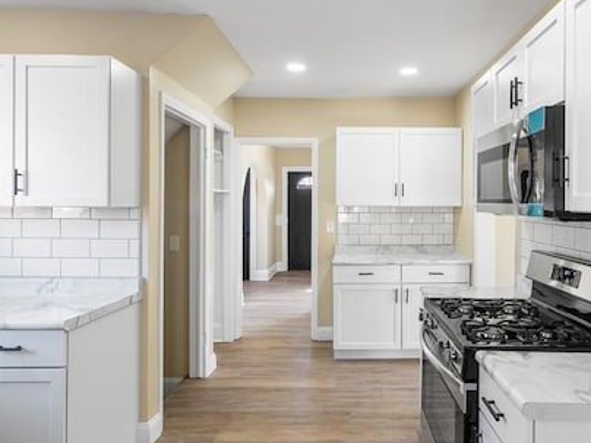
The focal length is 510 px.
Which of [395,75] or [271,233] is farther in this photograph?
[271,233]

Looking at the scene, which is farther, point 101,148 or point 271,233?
point 271,233

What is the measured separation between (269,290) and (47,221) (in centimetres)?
503

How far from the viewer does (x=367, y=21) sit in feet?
9.33

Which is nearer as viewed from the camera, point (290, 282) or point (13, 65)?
point (13, 65)

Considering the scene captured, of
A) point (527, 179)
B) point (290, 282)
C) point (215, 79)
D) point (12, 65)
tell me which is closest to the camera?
point (527, 179)

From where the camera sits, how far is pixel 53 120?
268 centimetres

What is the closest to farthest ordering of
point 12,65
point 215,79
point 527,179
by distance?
point 527,179, point 12,65, point 215,79

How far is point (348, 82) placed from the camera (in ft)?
14.2

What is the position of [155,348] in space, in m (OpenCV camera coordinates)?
(-0.82, 0.75, 3.18)

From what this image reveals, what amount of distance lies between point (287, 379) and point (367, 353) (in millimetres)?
806

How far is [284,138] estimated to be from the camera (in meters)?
5.06

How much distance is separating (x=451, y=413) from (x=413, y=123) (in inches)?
137

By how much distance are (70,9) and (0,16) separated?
1.27ft

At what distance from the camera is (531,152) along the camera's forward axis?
1.73 m

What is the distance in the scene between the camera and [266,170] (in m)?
9.12

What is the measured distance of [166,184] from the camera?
13.4ft

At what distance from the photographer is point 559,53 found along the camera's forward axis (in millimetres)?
1632

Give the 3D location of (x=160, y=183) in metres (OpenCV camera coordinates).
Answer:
(-0.80, -0.23, 3.14)

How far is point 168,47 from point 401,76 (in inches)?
76.3

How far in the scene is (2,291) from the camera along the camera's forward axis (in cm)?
300

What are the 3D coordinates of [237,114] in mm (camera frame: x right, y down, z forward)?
(-565, -1075, 5130)

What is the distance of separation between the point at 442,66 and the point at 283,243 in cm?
641
